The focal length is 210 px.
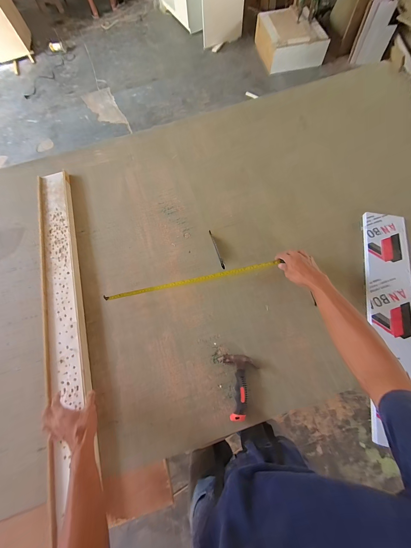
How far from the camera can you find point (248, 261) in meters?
0.703

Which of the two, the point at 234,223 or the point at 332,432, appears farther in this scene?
the point at 332,432

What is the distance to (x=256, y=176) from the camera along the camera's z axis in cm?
82.3

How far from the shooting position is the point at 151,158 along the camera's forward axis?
2.924 ft

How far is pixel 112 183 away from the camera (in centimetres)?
85.0

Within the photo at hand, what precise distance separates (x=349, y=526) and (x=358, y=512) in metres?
0.018

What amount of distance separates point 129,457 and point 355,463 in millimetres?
1242

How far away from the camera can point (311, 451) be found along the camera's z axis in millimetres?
1125

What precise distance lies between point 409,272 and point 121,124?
93.70 inches

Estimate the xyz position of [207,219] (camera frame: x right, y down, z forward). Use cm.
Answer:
(0.8, -20.3, 76.7)

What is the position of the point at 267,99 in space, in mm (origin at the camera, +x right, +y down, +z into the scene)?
(290, -819, 971)

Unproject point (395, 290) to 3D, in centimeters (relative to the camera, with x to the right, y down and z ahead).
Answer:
(56.3, 4.7, 61.4)

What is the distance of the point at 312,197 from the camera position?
76.1 cm

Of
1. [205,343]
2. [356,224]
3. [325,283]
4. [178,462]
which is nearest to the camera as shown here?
[325,283]

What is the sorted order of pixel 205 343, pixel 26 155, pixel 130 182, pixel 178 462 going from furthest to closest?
1. pixel 26 155
2. pixel 178 462
3. pixel 130 182
4. pixel 205 343

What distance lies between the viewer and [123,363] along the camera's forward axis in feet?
2.008

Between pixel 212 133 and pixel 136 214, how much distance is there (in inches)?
21.04

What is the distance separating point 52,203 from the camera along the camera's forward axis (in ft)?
2.630

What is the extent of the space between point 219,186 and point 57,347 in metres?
0.780

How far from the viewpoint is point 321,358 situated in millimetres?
588

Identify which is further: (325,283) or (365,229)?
(365,229)

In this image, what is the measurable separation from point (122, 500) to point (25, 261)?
2.530ft
